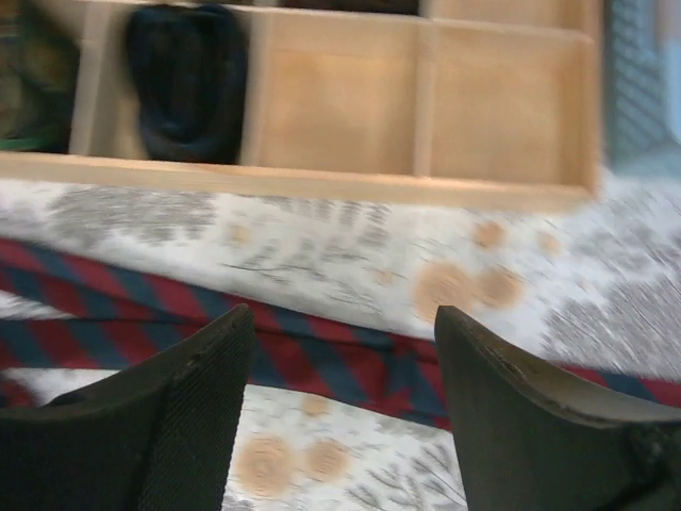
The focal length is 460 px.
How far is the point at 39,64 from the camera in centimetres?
28.1

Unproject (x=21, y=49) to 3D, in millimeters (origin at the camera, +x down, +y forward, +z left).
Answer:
(-121, 272, 187)

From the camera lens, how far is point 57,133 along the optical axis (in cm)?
29.5

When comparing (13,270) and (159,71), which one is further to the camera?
(13,270)

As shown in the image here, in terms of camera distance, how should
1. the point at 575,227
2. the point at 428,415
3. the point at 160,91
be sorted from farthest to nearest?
the point at 575,227 → the point at 428,415 → the point at 160,91

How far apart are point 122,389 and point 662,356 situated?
367 millimetres

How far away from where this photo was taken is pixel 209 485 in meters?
0.097

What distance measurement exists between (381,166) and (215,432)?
265mm

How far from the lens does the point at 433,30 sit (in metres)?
0.307

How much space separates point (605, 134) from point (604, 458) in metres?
0.359

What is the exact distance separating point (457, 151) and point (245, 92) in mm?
156

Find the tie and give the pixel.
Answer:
(105, 287)

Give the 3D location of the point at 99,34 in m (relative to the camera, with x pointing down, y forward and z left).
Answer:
(-0.145, 0.304, 0.158)

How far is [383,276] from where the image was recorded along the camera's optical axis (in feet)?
1.086

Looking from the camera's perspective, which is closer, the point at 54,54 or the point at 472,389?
the point at 472,389

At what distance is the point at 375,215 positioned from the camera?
1.105 feet

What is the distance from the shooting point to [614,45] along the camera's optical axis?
33.0 centimetres

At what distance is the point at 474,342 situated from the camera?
107mm
